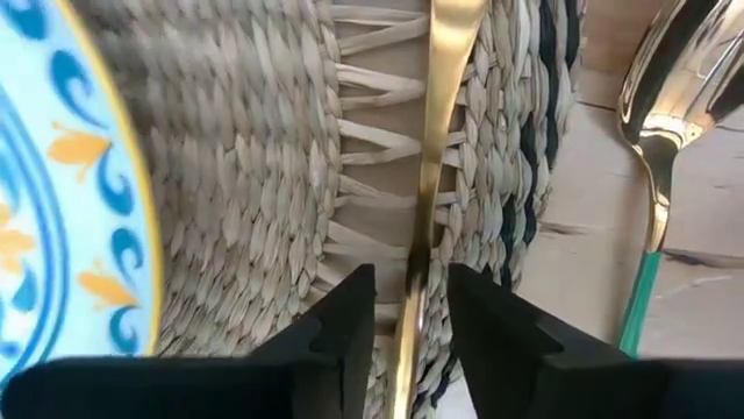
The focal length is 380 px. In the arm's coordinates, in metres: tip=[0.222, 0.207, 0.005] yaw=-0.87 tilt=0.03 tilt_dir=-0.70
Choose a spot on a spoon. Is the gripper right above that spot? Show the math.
Spoon: pixel (680, 97)
Going straight down, the gripper lands at: (407, 261)
Gap right in the image ≈ 0.077 m
Gap up in the image ≈ 0.049 m
Image right, in the arm's axes = (cos(yaw), sin(yaw)) = (cos(-0.87), sin(-0.87)) = (0.645, -0.764)
Image up, in the arm's axes = (-sin(yaw), cos(yaw)) = (0.764, 0.645)
Move = gap right × image right + gap up × image up = 0.077 × (0.645, -0.764) + 0.049 × (0.764, 0.645) = (0.087, -0.027) m
Target = tip + move = (0.222, 0.207) + (0.087, -0.027) = (0.309, 0.180) m
Length of the move = √(0.087² + (-0.027)²) = 0.091 m
Lined up (within 0.02 m)? 0.091 ≥ 0.02, so no
